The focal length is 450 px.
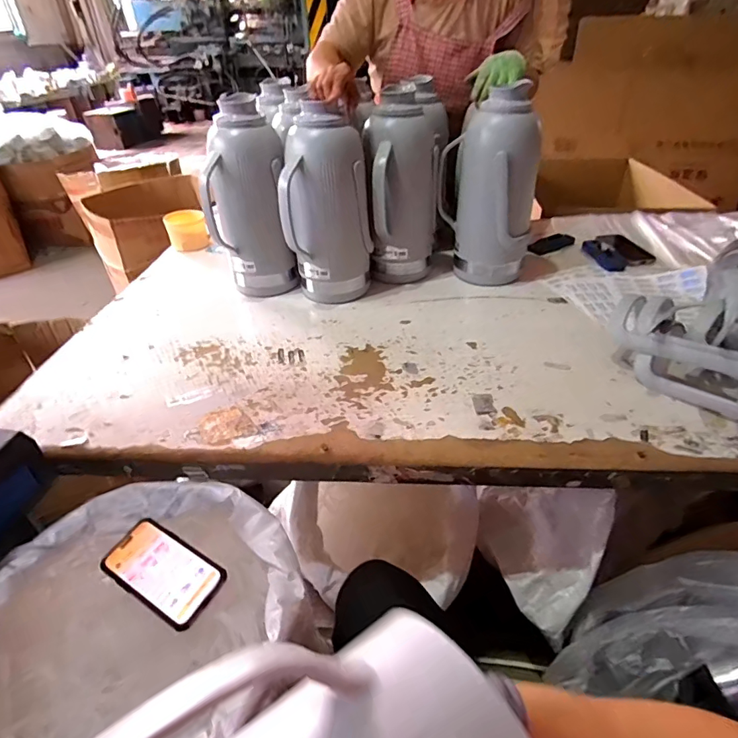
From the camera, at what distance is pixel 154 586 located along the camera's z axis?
0.590 metres

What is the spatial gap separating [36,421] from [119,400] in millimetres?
116

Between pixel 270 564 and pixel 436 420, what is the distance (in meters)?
0.309

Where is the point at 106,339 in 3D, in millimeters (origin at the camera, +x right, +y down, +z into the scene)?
(-518, -58, 896)

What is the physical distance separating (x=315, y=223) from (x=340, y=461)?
0.495m

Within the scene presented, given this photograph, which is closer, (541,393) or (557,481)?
(557,481)

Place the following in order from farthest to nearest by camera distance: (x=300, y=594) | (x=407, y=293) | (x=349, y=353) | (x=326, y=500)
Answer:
(x=407, y=293)
(x=326, y=500)
(x=349, y=353)
(x=300, y=594)

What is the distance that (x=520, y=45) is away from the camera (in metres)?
1.101

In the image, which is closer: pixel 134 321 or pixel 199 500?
pixel 199 500

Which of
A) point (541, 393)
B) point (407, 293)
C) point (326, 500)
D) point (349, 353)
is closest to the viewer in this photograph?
point (541, 393)

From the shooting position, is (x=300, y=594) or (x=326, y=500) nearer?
(x=300, y=594)

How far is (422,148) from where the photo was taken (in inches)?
36.35

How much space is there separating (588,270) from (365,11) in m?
0.796

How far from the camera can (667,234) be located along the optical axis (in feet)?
4.055

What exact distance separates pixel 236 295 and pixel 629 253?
3.182 feet

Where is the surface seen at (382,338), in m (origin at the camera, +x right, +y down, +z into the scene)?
(0.026, -0.059, 0.884)

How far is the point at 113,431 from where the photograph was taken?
0.691 m

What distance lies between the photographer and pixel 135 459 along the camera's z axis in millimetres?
658

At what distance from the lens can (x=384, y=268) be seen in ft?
3.488

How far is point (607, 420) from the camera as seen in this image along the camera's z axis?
0.678 metres

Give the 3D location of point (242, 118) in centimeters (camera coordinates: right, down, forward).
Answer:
(-24.2, -48.0, 86.9)

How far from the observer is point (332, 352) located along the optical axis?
85.1 centimetres

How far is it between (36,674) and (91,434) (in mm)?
302
